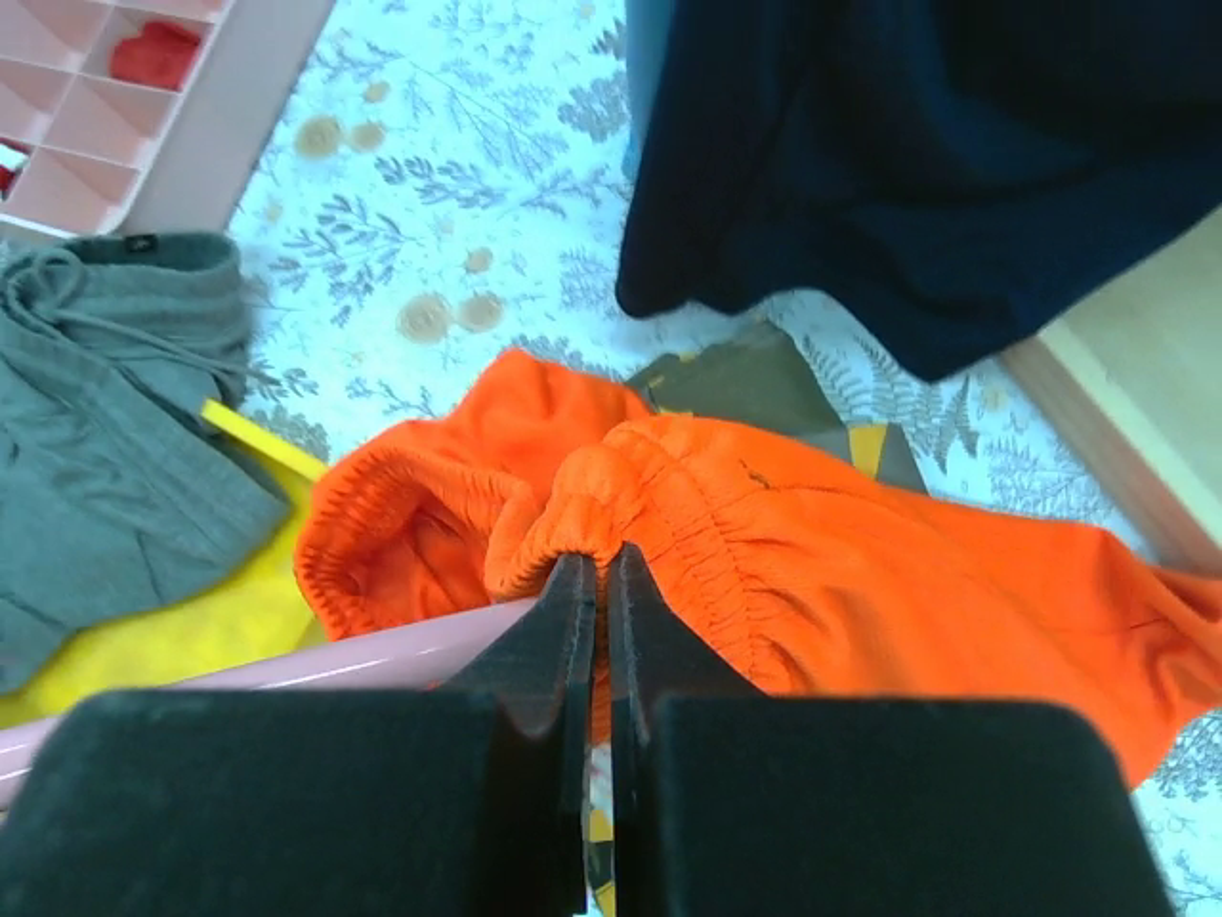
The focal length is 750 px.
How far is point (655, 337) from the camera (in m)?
0.476
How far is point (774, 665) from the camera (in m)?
0.172
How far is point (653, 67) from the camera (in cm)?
33.0
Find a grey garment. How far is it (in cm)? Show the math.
Pixel: (128, 514)
Endpoints: (144, 237), (144, 610)
Apparent size = 610 - 237 = 373 px
Real size ≈ 23.5 cm
Distance from the camera = focal length * real size / apparent size = 750 * 23.5 / 373 = 47.3 cm
